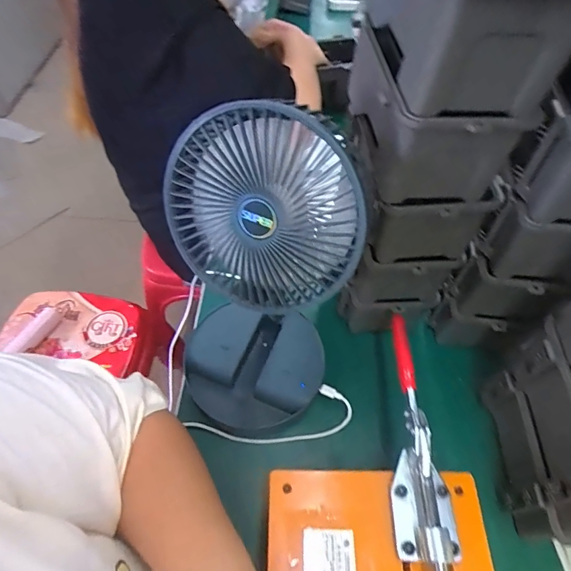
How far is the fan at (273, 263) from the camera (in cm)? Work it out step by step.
Edge pixels: (250, 99), (288, 422)
Real size ≈ 29.6 cm
Size in the image = √((288 - 250)² + (422 - 99)²) = 325 px
Focal length ≈ 410 px
Distance from the camera = focal length · real size / size in the image = 410 · 29.6 / 325 = 37.3 cm
